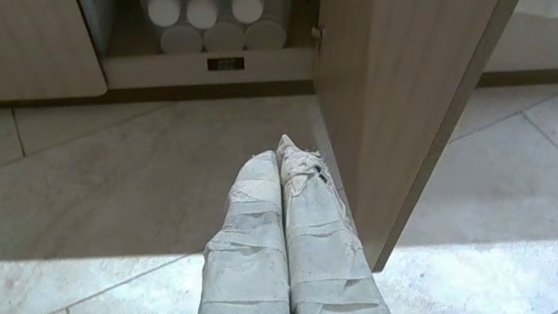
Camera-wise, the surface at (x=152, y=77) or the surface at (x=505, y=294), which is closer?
The surface at (x=505, y=294)
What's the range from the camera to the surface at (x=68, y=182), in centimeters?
Roughly 89.4 cm
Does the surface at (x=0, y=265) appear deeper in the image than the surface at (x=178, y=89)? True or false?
False
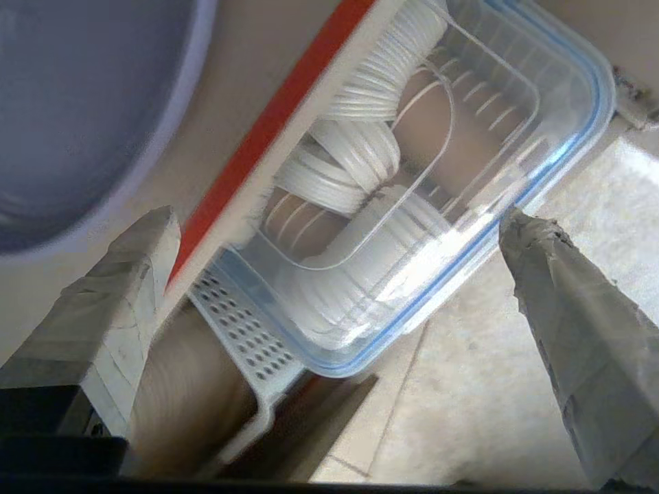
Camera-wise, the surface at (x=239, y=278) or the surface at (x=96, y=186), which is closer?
The surface at (x=96, y=186)
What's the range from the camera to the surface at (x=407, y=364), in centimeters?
Roughly 67.4 cm
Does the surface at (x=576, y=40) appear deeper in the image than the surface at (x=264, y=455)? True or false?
False
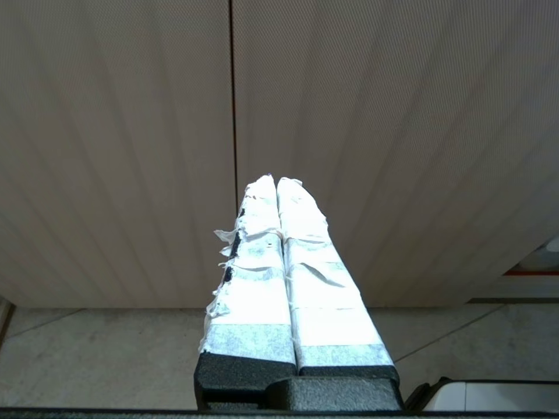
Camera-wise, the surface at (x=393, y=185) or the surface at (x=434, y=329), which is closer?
The surface at (x=393, y=185)
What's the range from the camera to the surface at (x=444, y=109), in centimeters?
Roughly 33.5 cm
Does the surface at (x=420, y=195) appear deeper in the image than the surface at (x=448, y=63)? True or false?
True
